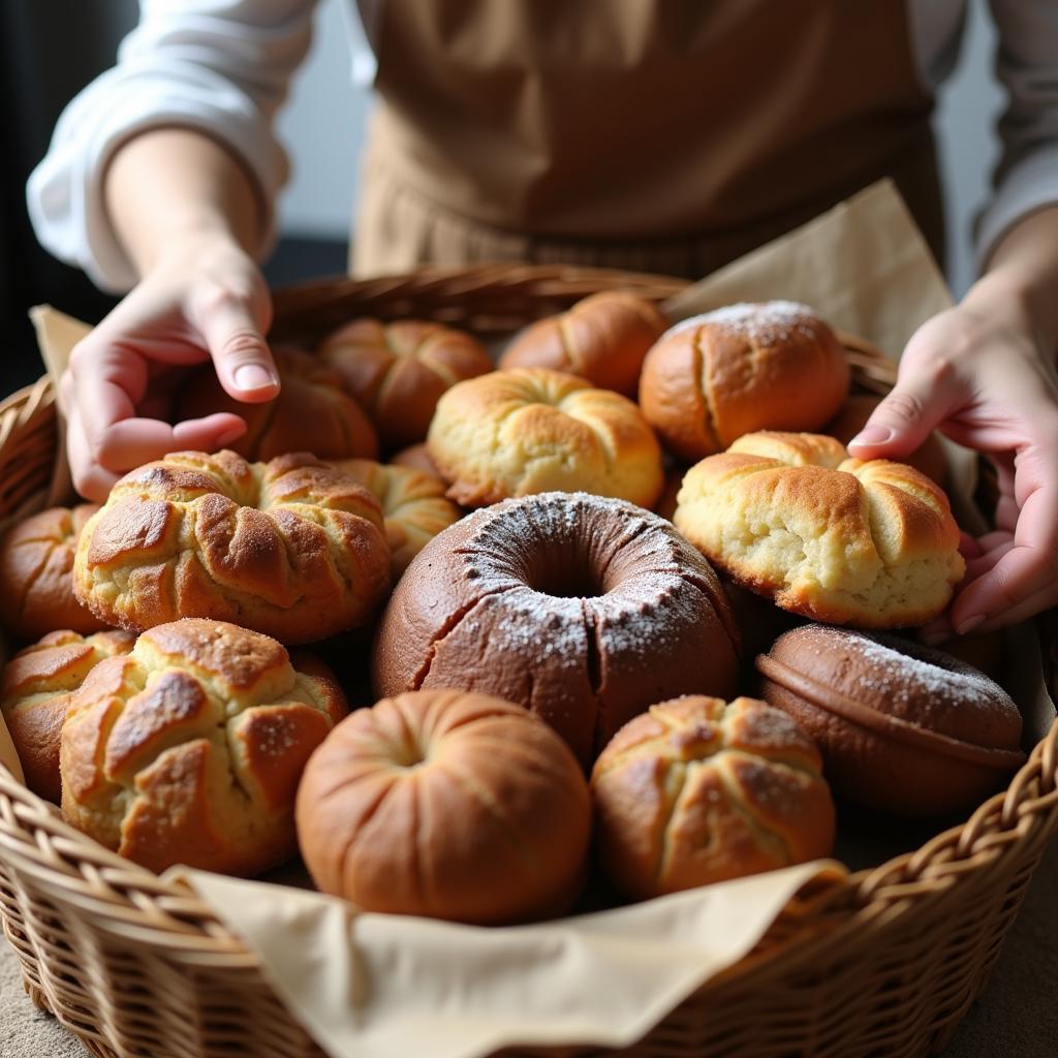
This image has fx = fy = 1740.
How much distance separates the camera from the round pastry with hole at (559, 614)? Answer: Approximately 592 millimeters.
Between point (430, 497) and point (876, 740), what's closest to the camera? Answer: Point (876, 740).
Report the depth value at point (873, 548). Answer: Approximately 615 millimeters.
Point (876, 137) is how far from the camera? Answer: Approximately 866 millimeters.
